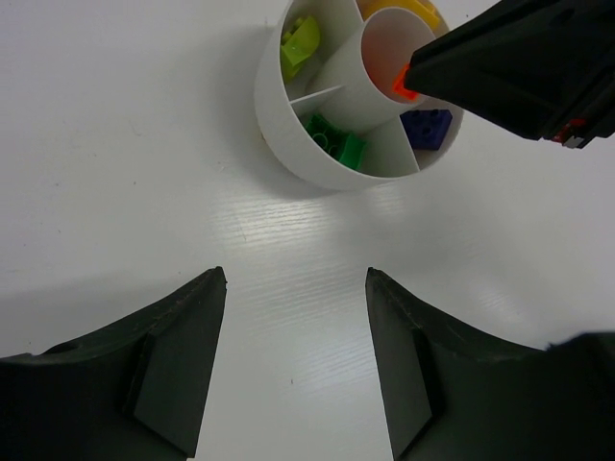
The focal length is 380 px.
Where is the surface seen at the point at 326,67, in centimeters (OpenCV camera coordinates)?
(1.1, -12.0, 27.5)

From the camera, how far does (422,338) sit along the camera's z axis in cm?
8.0

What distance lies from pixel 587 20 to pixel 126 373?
0.680 feet

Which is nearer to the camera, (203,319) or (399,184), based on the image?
(203,319)

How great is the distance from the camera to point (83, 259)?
10.63 inches

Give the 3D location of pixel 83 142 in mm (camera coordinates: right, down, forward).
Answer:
(-167, -65, 273)

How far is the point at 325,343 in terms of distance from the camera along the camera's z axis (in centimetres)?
33.6

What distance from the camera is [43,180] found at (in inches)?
10.36

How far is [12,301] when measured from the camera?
0.254m

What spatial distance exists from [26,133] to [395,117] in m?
0.258

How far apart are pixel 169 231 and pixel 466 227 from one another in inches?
11.64

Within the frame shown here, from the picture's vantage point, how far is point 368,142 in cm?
29.2

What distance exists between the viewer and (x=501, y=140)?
42.2 centimetres

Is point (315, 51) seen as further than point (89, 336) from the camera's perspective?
Yes

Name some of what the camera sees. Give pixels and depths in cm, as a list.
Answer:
- dark green brick (336, 144): 29.6 cm
- table (116, 192): 27.9 cm
- blue brick (428, 126): 28.4 cm

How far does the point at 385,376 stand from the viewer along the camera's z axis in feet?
0.384

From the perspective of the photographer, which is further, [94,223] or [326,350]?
[326,350]

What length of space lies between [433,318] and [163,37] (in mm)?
305
